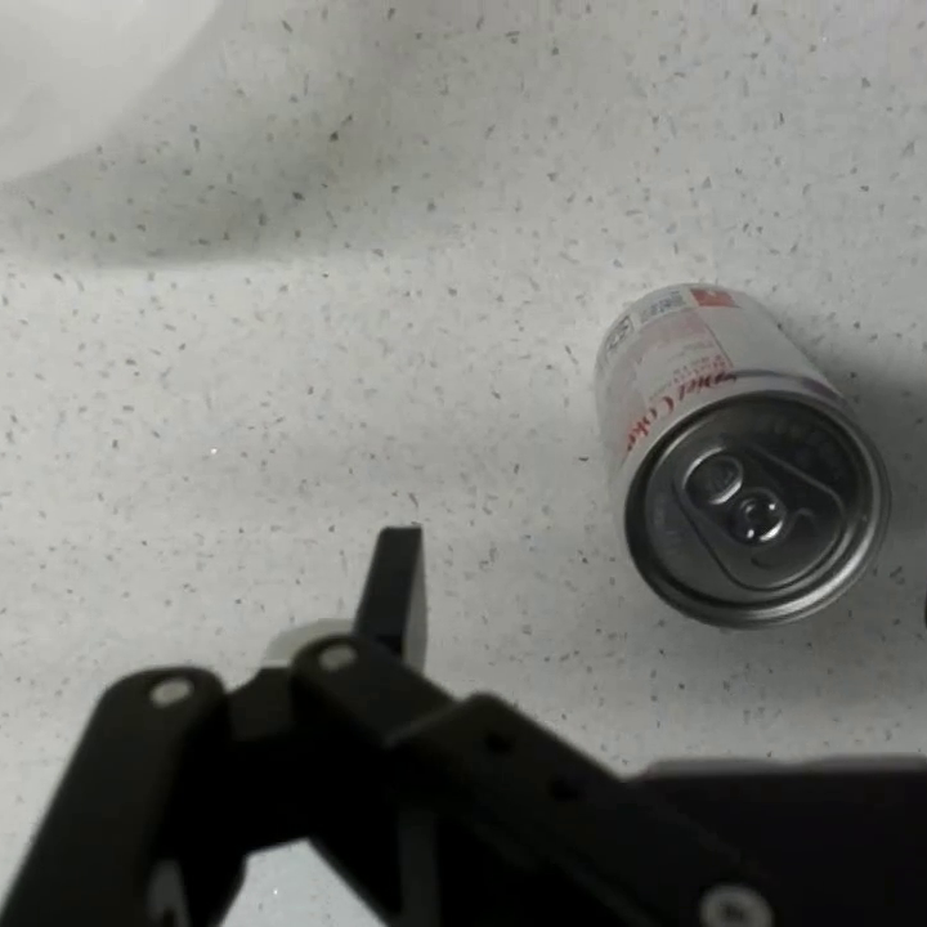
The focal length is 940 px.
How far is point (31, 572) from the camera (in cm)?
32.3
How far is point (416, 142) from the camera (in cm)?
26.8
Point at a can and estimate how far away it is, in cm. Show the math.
Position in the image: (747, 478)
Opposite edges: (623, 525), (831, 386)
Span in pixels = sqrt((831 - 623)**2 + (525 - 386)**2) = 250 px
Actual span ~ 4.8 cm
Distance from the camera = focal length * actual span / span in pixels = 940 * 4.8 / 250 = 18.0 cm
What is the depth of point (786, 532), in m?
0.186
